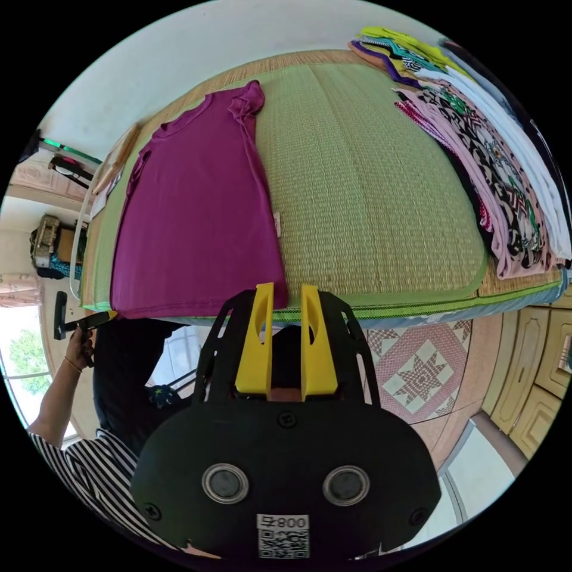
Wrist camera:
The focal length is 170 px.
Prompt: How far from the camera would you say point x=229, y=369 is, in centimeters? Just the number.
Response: 6.4

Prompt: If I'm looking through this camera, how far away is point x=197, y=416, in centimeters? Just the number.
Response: 4.2

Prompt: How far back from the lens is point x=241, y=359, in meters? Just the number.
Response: 0.068

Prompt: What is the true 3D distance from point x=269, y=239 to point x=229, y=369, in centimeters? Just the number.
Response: 16.0

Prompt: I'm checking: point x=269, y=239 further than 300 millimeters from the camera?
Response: nope

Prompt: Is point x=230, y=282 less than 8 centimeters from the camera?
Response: nope

